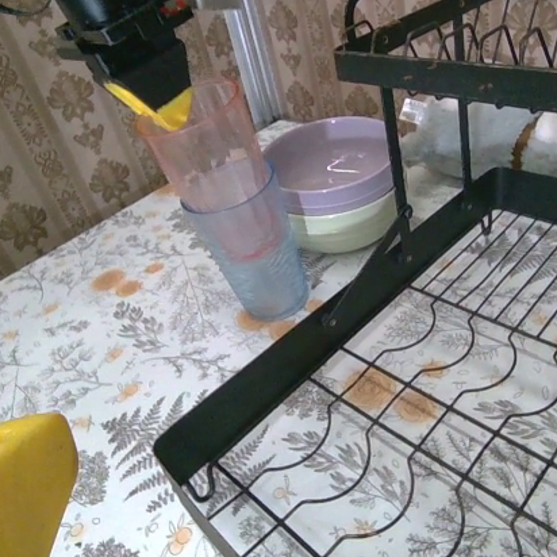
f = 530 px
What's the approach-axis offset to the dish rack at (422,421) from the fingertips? 220 millimeters
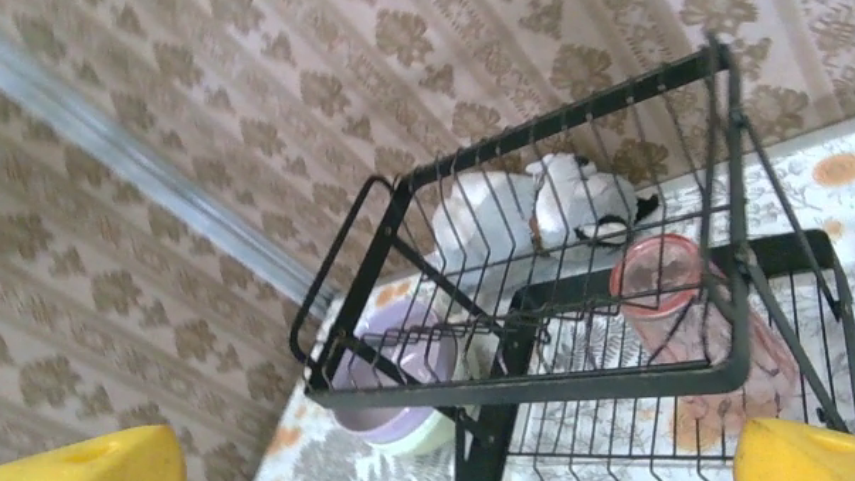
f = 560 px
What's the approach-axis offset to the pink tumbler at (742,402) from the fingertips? 259 millimeters
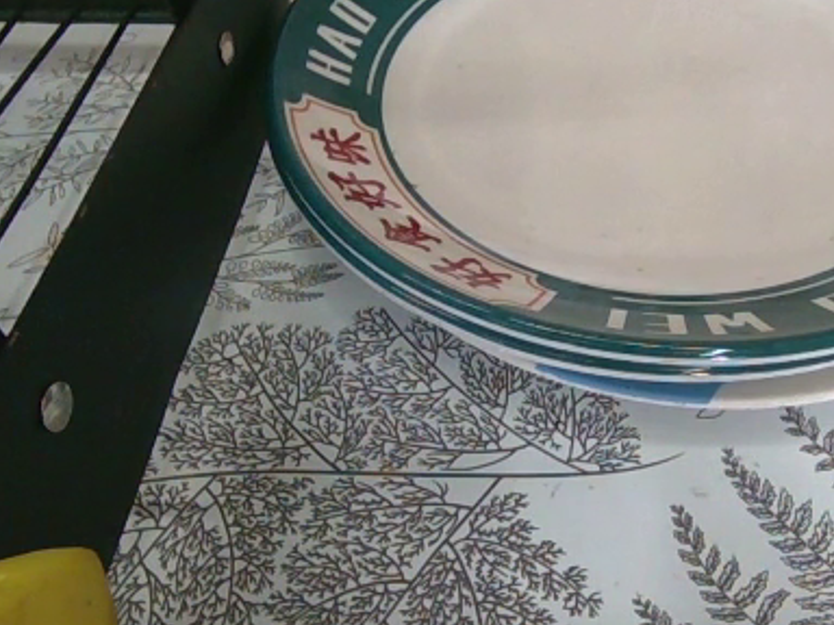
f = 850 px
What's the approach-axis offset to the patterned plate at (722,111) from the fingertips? 154 millimeters
